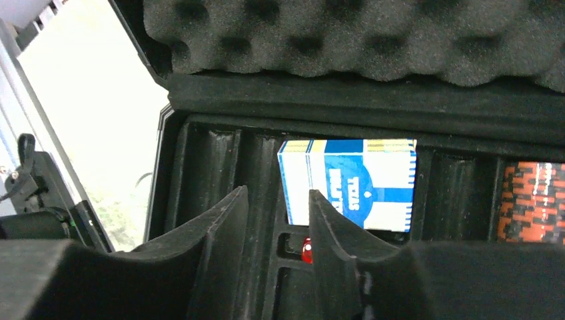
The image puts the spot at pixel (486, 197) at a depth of 19.9 centimetres.
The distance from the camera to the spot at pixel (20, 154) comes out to 32.4 centimetres.
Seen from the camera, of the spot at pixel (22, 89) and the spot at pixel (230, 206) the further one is the spot at pixel (22, 89).
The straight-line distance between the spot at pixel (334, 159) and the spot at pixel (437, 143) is 6.9 centimetres.
